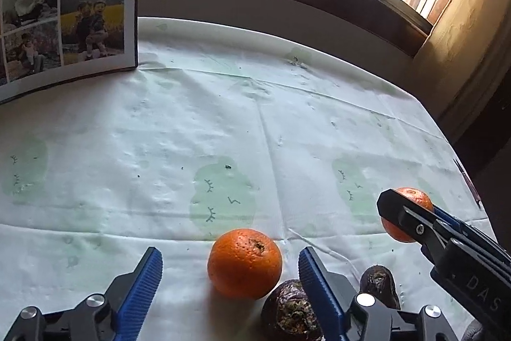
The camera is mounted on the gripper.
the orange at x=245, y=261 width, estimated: 3.7 centimeters.
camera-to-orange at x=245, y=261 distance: 11.2 centimeters.
